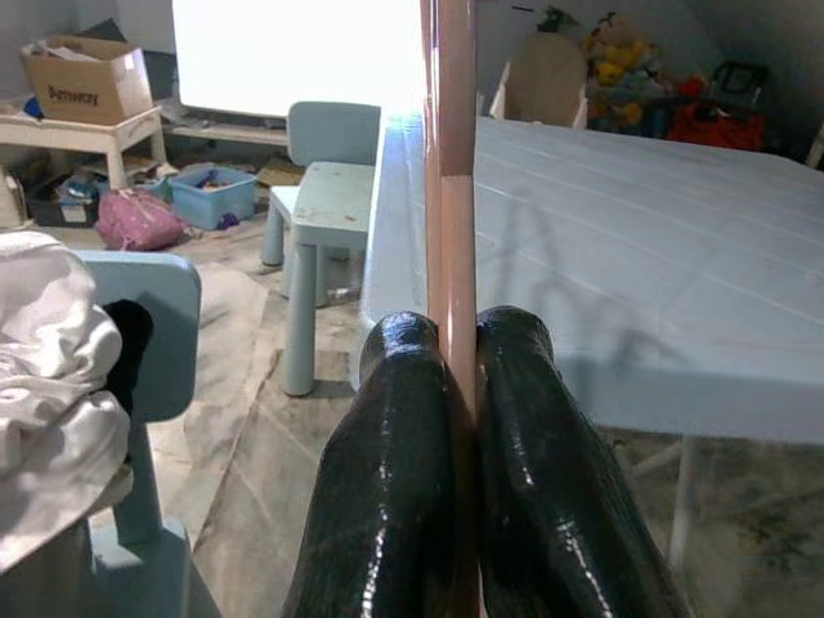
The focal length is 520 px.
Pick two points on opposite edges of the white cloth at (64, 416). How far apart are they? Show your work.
True size ≈ 20.3 cm
Endpoints: (64, 247), (64, 529)
Size in the image = 529 − 247 = 282 px
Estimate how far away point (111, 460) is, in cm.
35.6
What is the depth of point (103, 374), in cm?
38.3
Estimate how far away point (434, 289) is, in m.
0.092
